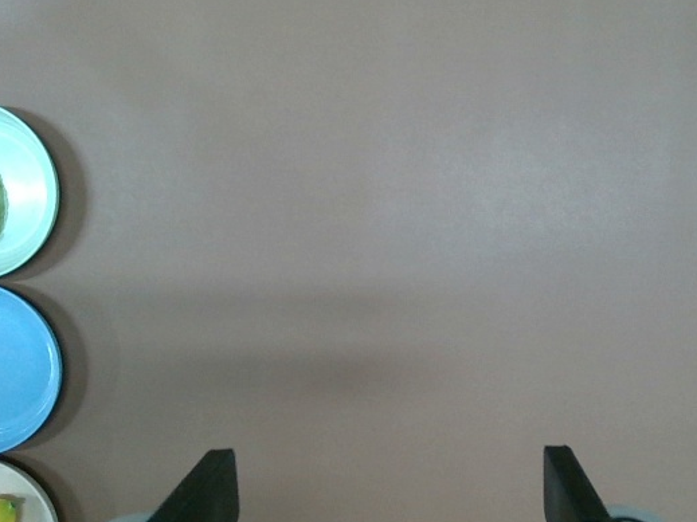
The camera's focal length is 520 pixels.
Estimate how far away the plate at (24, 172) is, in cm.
57.4
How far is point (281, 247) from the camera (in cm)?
58.8
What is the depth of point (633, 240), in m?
0.580
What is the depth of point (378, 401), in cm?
59.6
